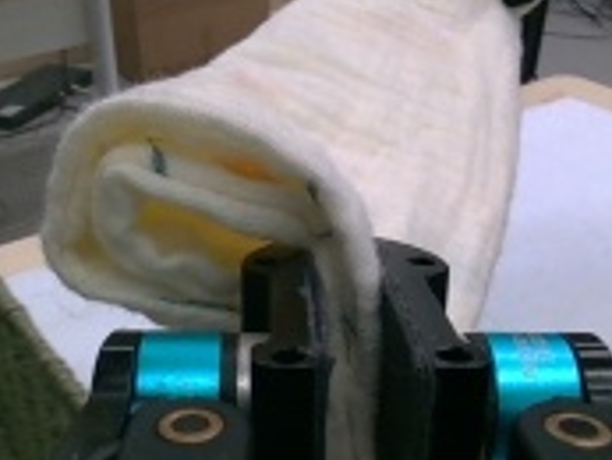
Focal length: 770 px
Question: please estimate depth for the point at 433,394
(Unit: millimetres) Return JSON.
Answer: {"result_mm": 78}

Question: The point at 58,118 from the point at 298,157, distance (millimetres)? Return JSON.
Answer: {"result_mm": 2361}

Question: i need the depth for the point at 497,458
(Unit: millimetres) Return JSON.
Answer: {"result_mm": 81}

